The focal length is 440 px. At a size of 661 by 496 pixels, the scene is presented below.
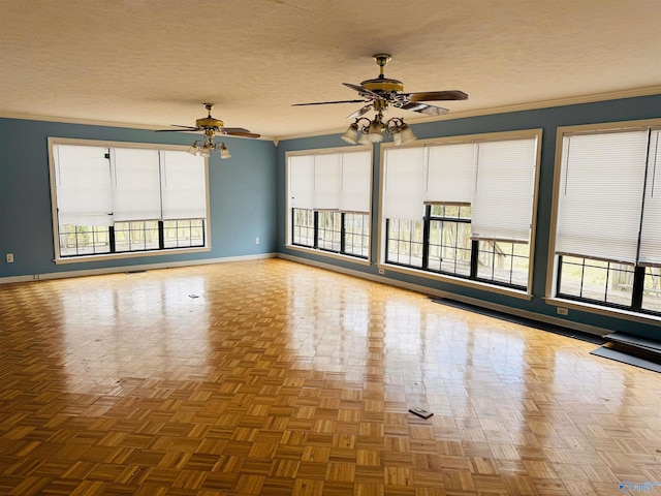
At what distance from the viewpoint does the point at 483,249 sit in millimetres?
5680

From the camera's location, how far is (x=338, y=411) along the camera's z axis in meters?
3.06

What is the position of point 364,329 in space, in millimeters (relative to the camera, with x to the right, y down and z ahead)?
(363, 876, 4785)

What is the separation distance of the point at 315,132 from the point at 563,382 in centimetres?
584

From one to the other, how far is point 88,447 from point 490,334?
373cm

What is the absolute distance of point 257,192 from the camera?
900 cm

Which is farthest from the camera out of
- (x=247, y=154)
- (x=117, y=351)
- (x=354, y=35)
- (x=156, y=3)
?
(x=247, y=154)

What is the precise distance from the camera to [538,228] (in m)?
5.03

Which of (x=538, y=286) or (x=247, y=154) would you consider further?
(x=247, y=154)

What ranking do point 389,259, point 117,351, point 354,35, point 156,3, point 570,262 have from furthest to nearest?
1. point 389,259
2. point 570,262
3. point 117,351
4. point 354,35
5. point 156,3

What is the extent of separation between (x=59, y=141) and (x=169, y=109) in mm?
2410

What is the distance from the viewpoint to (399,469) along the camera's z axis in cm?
245

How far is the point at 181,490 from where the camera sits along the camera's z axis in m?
2.27

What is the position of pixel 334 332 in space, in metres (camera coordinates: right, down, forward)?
(0.04, 0.89, 4.66)

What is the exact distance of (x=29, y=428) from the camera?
9.23 ft

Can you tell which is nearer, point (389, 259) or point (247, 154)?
point (389, 259)

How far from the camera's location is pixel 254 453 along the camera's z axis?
2.59m

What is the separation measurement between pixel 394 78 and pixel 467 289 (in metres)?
3.05

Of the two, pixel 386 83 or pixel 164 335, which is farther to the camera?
pixel 164 335

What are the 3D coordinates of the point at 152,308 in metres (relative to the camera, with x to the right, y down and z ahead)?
(-2.21, 0.75, 5.50)

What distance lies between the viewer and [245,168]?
8773mm

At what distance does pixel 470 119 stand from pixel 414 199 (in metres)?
1.32

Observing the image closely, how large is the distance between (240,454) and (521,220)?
4.07m
